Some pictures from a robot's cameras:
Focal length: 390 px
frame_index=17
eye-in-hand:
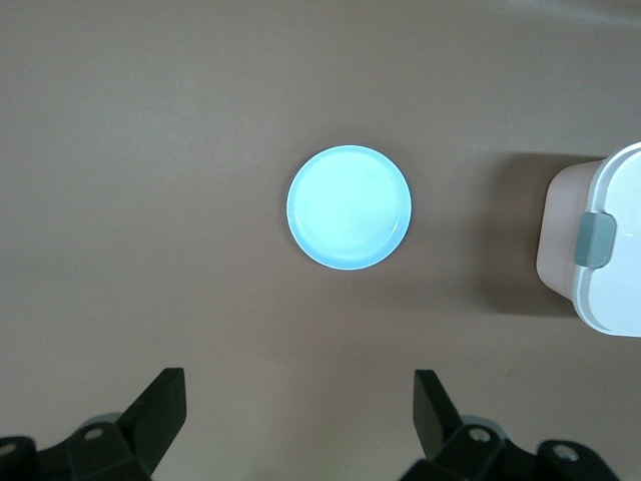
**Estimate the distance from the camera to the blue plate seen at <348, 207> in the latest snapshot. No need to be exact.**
It's roughly 59 centimetres from the lens.

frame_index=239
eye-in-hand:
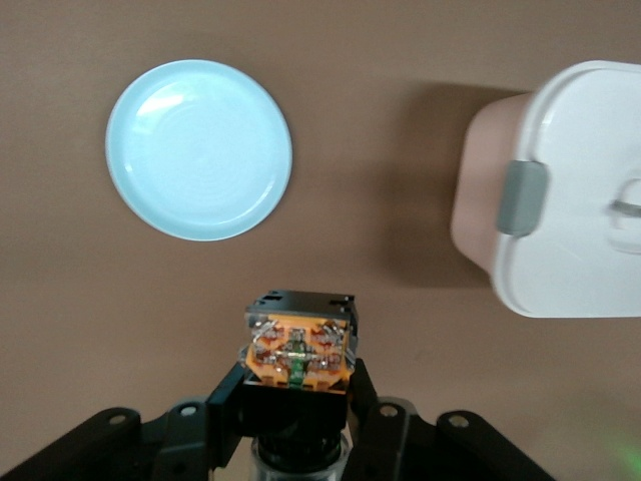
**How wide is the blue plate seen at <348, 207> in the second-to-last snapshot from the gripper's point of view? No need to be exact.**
Probably around 19 centimetres.

